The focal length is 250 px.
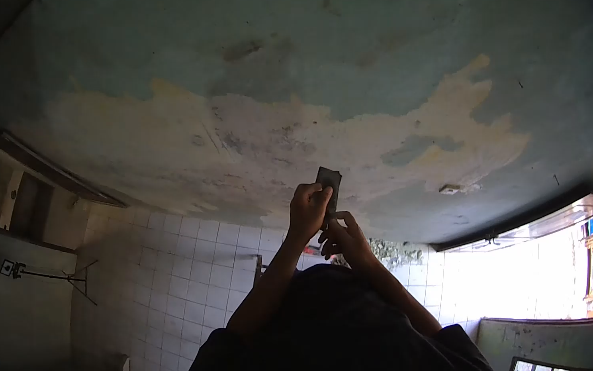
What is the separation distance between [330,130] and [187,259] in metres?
2.119

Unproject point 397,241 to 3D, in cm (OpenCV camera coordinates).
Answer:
(97.2, 52.3, 217.2)

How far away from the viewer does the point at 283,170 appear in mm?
1017

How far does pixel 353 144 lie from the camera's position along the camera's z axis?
752 mm

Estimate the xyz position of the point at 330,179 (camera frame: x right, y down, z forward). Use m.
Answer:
(0.075, -0.014, 0.536)

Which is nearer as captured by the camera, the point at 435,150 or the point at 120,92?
the point at 120,92

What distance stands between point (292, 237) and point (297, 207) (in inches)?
2.48

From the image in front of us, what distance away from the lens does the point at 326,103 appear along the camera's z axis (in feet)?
1.939

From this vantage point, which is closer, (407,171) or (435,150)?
(435,150)

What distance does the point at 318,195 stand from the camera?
1.756 feet

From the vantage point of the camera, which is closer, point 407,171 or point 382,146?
point 382,146

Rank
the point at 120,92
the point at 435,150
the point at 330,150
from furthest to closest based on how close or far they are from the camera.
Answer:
1. the point at 330,150
2. the point at 435,150
3. the point at 120,92

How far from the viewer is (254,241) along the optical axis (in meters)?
2.224

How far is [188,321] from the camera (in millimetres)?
1934

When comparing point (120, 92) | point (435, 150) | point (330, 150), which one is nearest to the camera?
point (120, 92)

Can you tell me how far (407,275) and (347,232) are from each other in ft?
6.622

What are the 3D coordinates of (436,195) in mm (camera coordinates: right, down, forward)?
(678, 44, 1051)

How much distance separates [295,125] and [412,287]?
2113mm

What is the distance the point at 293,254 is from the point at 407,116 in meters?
0.447

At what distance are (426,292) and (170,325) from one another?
254.7 cm

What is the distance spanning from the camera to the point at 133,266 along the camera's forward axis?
2.146m

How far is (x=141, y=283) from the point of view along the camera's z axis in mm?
2099

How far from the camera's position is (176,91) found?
58.2 centimetres
